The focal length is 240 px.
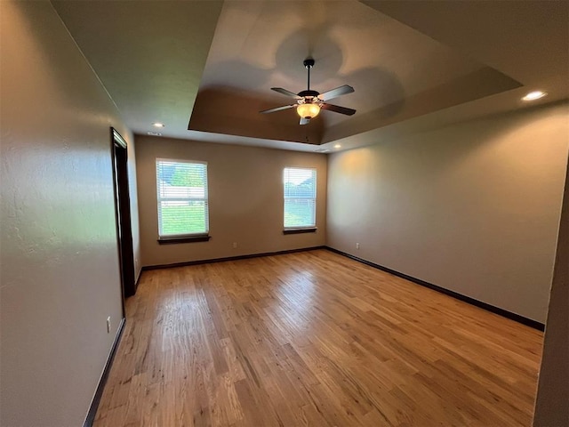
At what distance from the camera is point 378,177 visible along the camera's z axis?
14.5 feet

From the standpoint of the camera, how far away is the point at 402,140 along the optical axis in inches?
155

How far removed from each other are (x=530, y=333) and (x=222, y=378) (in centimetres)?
314

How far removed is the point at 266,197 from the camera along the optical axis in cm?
509

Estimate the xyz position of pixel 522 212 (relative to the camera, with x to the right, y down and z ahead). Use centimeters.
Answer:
(271, -2, 269)

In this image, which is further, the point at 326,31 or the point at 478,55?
the point at 326,31

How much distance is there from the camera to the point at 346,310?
289cm

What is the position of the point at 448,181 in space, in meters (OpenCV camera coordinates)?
(2.33, -0.45, 3.35)

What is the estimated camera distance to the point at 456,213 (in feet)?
10.7

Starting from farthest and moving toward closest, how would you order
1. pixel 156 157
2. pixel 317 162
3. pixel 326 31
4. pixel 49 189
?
pixel 317 162 → pixel 156 157 → pixel 326 31 → pixel 49 189

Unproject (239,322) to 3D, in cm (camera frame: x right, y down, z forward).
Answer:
(-50, 120, 261)

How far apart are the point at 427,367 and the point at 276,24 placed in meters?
3.20

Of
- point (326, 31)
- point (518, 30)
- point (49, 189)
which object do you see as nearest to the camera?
point (49, 189)

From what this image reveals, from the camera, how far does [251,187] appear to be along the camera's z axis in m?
4.91

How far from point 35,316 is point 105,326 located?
3.54ft

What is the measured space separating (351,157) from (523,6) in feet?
12.4

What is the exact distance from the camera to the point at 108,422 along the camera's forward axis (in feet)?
4.85

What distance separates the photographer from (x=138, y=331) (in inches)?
95.4

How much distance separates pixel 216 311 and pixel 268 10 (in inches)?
120

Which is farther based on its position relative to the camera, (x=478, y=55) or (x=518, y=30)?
(x=478, y=55)

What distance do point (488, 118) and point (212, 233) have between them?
4580 millimetres

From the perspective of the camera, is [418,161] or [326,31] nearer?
[326,31]

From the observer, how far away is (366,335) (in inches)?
94.3
